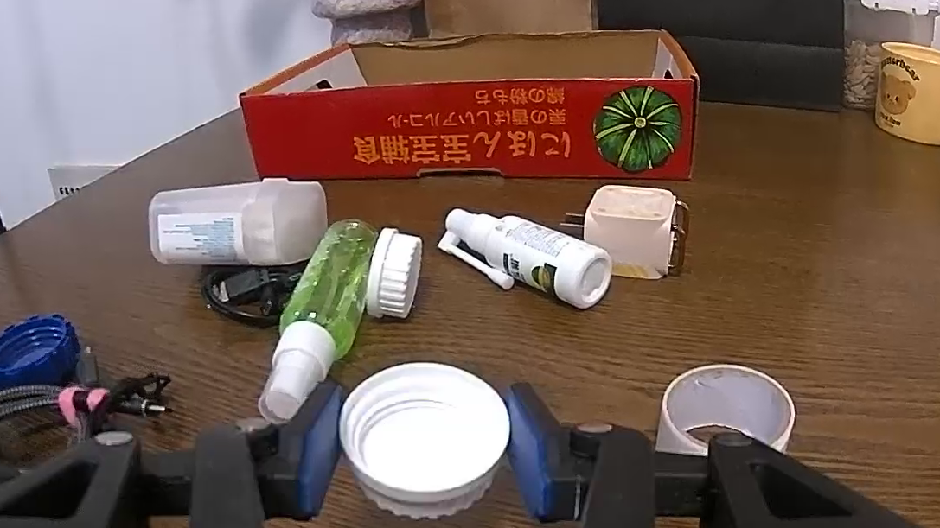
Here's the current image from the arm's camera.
Operator: To drag the white nasal spray near x=531, y=257 across to the white cap near x=423, y=435, does it go up or down in the image?
Robot: down
Operator: Compared with 1 centimeter, is the white nasal spray near x=531, y=257 narrower?
Robot: no
Operator: Looking at this image, is the tape roll near x=727, y=408 placed to the right or the left of the red box near x=475, y=132?
Robot: right
Operator: In terms of distance from the camera, is the white cap near x=423, y=435 closer or farther than the red box near x=475, y=132?
Robot: closer
Operator: Judging by the photo, is the green spray bottle near x=328, y=296 more to the left or more to the right than the red box near x=475, y=132?
Robot: left
Operator: To be placed on the white nasal spray near x=531, y=257, does the tape roll near x=727, y=408 have to go down or up in the frame?
Robot: up
Operator: The white cap near x=423, y=435 is where the tape roll near x=727, y=408 needs to go. Does it have to move closer to the camera or farther from the camera?
Robot: closer
